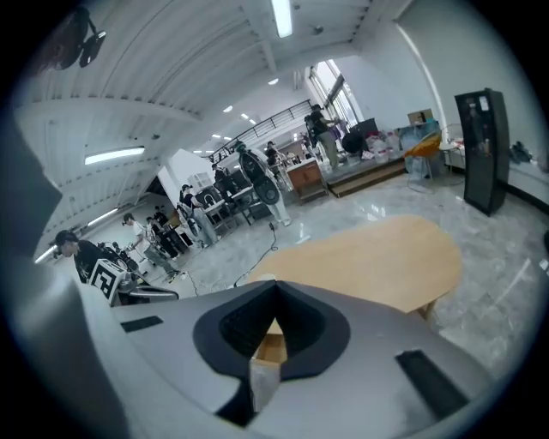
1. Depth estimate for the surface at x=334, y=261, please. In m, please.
Approximately 0.546 m.
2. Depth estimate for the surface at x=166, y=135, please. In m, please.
Approximately 2.312 m.
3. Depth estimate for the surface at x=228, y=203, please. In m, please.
Approximately 3.528 m.
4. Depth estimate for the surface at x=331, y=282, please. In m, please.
Approximately 0.462 m.
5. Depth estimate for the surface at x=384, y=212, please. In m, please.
Approximately 1.244 m.
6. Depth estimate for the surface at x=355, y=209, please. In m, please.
Approximately 1.593 m.
